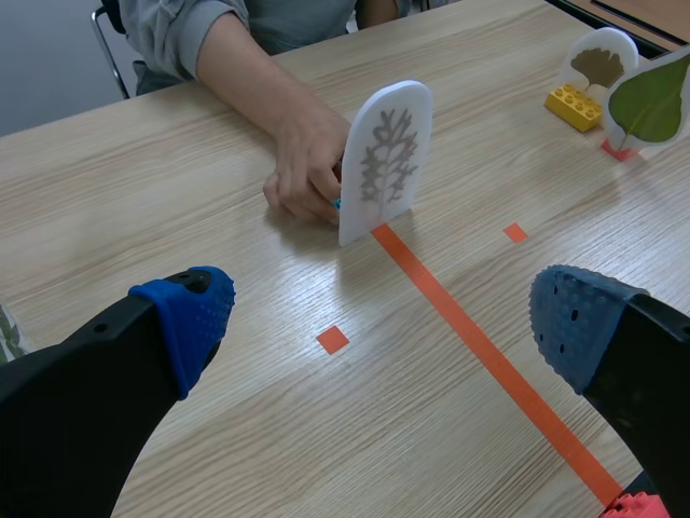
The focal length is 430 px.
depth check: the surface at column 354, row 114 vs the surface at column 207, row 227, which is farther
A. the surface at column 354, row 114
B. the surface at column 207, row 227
A

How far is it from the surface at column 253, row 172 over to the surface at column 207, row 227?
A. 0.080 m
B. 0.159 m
A

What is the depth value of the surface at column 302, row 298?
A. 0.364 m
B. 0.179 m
A

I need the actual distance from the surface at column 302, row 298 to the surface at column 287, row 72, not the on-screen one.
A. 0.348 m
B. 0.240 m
B

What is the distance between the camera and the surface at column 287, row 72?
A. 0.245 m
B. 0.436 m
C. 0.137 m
B

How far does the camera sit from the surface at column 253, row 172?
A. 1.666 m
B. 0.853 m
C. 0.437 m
C

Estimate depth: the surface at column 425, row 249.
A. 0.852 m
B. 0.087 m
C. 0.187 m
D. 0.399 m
D

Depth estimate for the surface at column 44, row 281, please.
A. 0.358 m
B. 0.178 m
A

